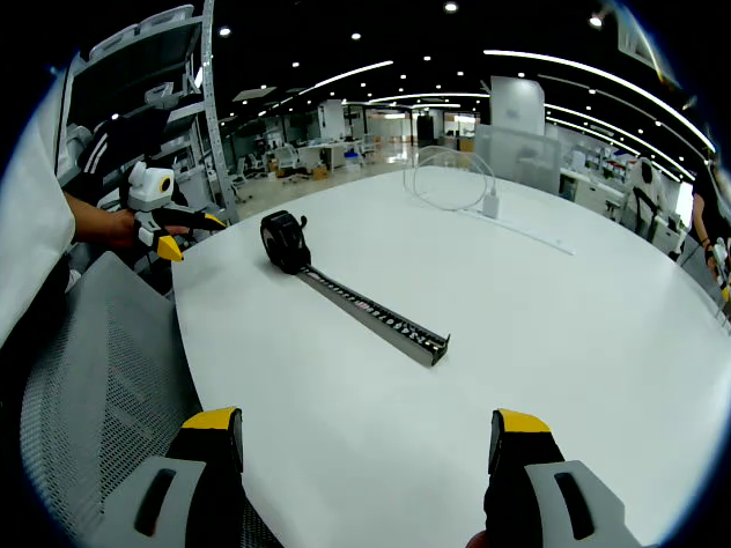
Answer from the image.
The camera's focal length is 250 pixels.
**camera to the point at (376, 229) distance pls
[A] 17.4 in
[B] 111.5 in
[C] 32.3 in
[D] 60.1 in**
A

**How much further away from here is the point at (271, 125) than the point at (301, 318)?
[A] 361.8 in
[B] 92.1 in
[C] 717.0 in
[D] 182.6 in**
D

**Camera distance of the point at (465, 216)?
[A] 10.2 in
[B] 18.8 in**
B

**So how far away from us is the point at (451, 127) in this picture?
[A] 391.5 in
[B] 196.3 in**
B

